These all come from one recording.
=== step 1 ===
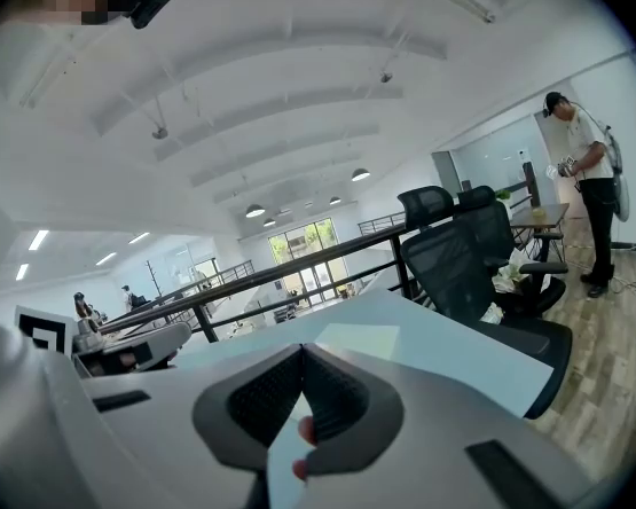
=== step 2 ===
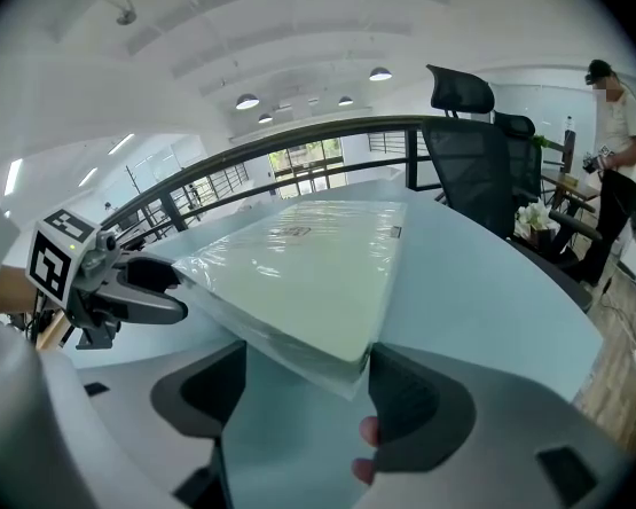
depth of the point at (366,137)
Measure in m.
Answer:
About 6.26 m.
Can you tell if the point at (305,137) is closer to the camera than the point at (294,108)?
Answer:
Yes.
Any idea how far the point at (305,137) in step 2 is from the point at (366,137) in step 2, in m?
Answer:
About 7.28 m.
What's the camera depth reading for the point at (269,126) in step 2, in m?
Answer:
About 5.36 m.
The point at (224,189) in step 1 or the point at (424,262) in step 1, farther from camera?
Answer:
The point at (224,189) in step 1.
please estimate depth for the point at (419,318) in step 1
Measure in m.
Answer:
About 0.54 m.
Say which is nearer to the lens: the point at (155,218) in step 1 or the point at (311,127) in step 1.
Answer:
The point at (155,218) in step 1.
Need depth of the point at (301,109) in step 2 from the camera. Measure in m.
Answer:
About 4.96 m.
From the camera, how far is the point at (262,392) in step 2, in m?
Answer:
About 0.14 m.
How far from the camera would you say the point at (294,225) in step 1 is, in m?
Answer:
About 6.12 m.
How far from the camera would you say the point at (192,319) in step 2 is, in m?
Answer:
About 0.23 m.
